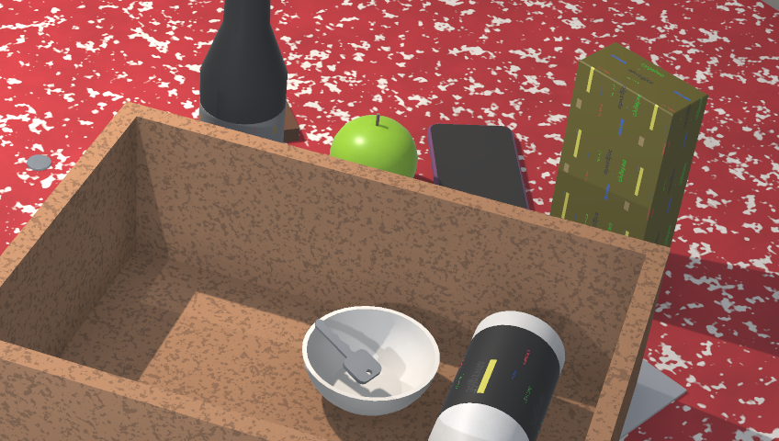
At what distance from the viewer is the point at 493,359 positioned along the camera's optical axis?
3.576ft

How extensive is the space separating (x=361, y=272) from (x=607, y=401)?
25.0cm

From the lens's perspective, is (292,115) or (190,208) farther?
(292,115)

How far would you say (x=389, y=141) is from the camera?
127.5 centimetres

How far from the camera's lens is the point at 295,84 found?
1429 mm

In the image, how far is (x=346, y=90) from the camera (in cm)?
142.8

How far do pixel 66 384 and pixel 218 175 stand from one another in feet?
0.815

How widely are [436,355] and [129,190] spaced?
0.804 ft

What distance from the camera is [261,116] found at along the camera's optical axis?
1.177 meters

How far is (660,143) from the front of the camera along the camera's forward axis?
1.152 meters

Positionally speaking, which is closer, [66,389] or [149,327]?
[66,389]

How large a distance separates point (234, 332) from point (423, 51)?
40.2 cm

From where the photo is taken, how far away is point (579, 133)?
1.204m

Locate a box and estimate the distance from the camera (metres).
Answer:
[627, 146], 1.175 metres

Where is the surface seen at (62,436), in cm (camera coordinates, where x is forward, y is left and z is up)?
(99.4, 18.8, -12.5)

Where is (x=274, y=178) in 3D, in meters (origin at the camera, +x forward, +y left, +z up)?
(1.158, 0.077, 0.028)

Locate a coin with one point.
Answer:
(39, 163)

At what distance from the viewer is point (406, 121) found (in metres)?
1.401
